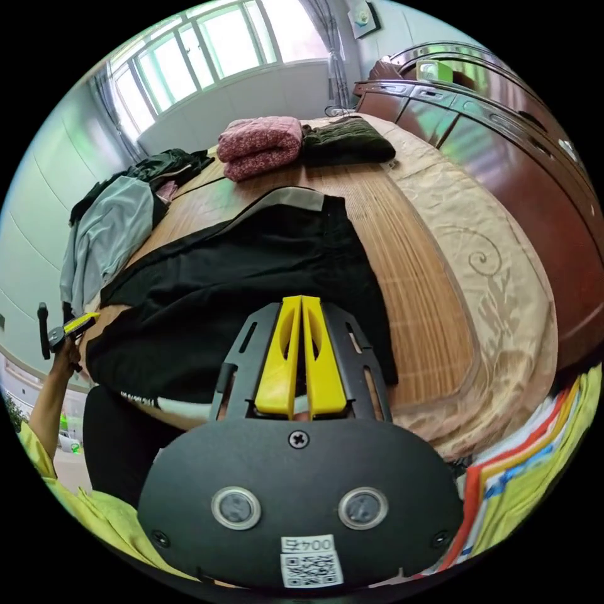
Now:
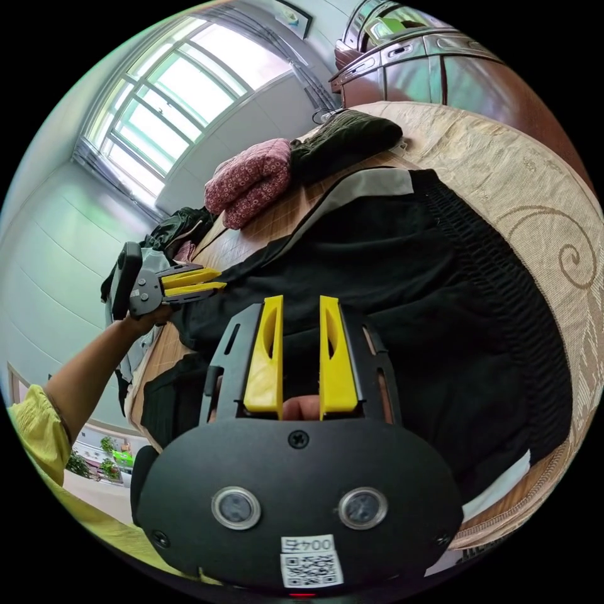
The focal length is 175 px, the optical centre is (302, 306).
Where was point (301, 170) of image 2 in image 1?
[307, 153]
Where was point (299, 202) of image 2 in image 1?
[299, 177]
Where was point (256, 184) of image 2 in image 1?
[268, 150]
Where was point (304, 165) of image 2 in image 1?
[312, 150]
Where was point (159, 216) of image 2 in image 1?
[137, 152]
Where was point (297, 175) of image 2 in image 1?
[302, 156]
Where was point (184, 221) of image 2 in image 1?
[174, 161]
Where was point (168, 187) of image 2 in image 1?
[157, 125]
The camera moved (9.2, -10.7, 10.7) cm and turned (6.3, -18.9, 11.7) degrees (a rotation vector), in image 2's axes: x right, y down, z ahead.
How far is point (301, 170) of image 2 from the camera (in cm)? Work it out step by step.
Same point in image 1: (307, 153)
Lens distortion: too large to triangulate
Depth: about 44.1 cm
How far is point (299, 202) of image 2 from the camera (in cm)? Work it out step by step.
Same point in image 1: (299, 177)
Lens distortion: too large to triangulate
Depth: about 46.3 cm
